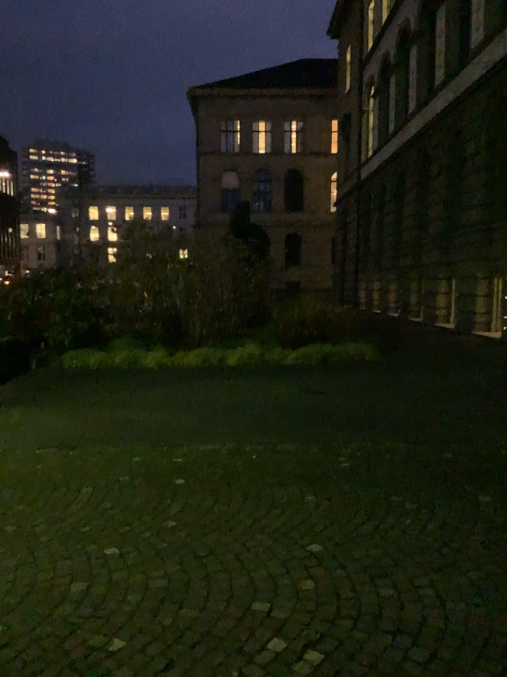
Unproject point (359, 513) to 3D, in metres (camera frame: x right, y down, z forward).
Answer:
(0.74, 1.26, 3.89)

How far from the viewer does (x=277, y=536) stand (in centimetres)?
356

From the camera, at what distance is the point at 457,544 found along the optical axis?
3438 mm

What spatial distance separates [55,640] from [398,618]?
1.61 metres

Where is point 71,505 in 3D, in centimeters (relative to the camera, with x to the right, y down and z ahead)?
(-132, 127, 411)

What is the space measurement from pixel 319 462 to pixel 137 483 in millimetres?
1547

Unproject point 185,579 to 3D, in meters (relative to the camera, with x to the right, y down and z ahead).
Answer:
(-0.37, 1.35, 3.07)

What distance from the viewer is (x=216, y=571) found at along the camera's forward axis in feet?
10.3

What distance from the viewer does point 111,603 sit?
113 inches

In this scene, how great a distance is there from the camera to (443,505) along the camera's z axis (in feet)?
13.1

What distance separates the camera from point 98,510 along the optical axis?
4016 millimetres

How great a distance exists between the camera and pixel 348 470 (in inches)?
184

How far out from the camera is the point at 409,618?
269 centimetres

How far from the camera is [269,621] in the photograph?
2.68 meters
